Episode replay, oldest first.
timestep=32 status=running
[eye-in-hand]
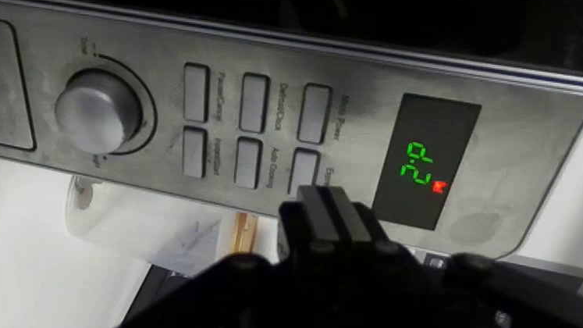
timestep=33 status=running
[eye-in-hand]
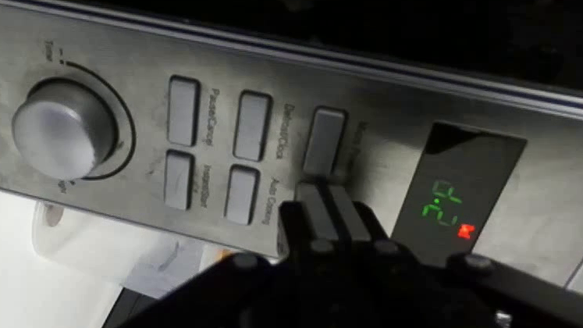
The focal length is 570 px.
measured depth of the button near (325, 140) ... 16.5 cm.
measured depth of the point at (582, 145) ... 15.5 cm.
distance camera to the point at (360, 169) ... 16.9 cm.
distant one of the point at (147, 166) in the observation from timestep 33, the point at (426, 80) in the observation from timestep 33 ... The point at (147, 166) in the observation from timestep 33.
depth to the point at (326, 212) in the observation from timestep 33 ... 15.1 cm.
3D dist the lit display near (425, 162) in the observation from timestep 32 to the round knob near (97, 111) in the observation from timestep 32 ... 12.0 cm.
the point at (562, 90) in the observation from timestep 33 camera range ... 14.8 cm.
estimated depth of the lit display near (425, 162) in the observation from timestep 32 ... 20.2 cm.
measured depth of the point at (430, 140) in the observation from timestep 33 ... 16.1 cm.
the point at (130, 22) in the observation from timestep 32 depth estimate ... 19.1 cm.
